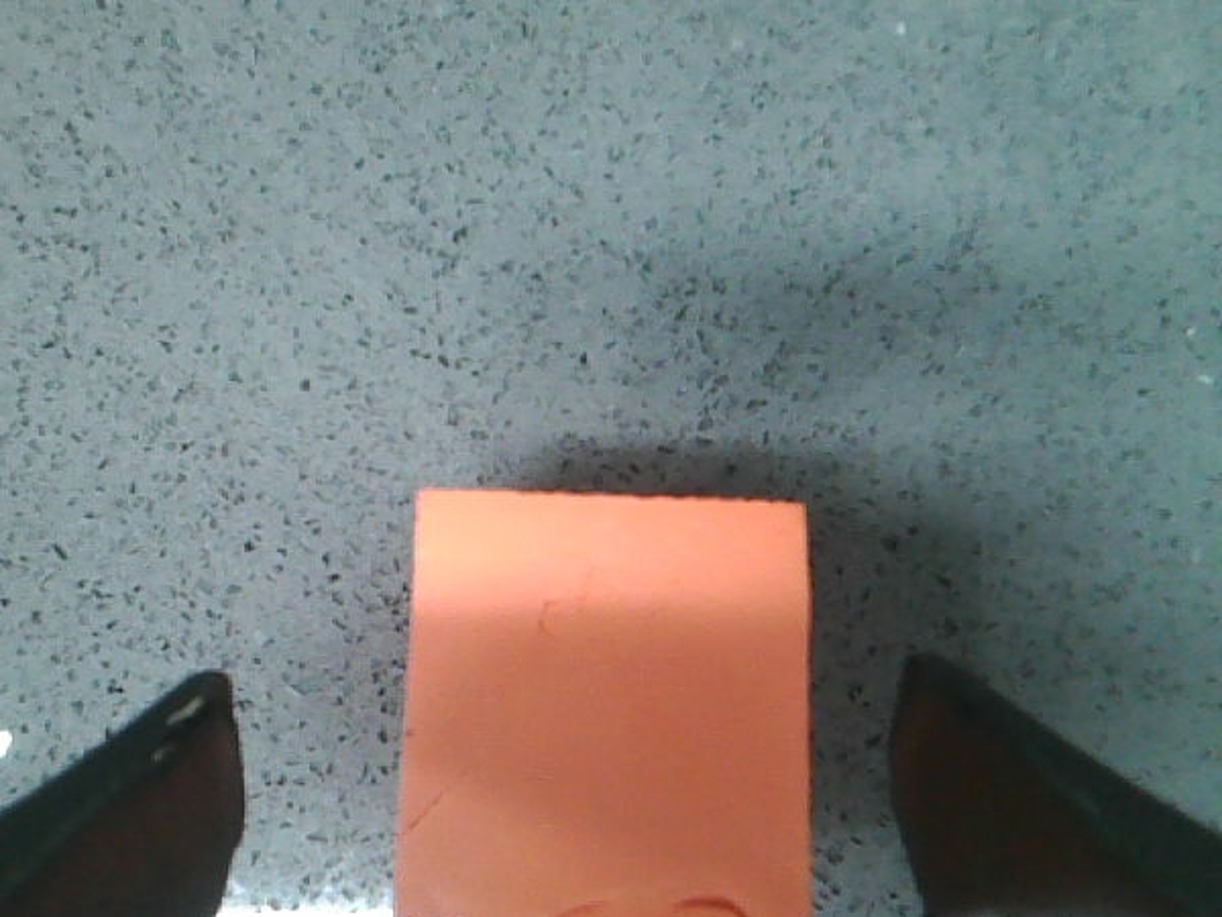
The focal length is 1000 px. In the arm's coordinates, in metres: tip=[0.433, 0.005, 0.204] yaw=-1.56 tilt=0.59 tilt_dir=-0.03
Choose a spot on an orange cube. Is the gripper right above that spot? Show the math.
Orange cube: at (607, 732)
Spot straight below the gripper: (583, 733)
Error right in the picture ≈ 0.004 m
Error up in the picture ≈ 0.000 m
Picture right, in the arm's axes = (cos(yaw), sin(yaw)) = (cos(-1.56), sin(-1.56)) = (0.011, -1.000)
Picture up, in the arm's axes = (-sin(yaw), cos(yaw)) = (1.000, 0.011)
Move = error right × picture right + error up × picture up = 0.004 × (0.011, -1.000) + 0.000 × (1.000, 0.011) = (0.000, -0.004) m
New position = tip + move = (0.433, 0.005) + (0.000, -0.004) = (0.433, 0.001) m
Length of the move = √(0.000² + (-0.004)²) = 0.004 m
Lined up (within 0.02 m)? 0.004 < 0.02, so yes
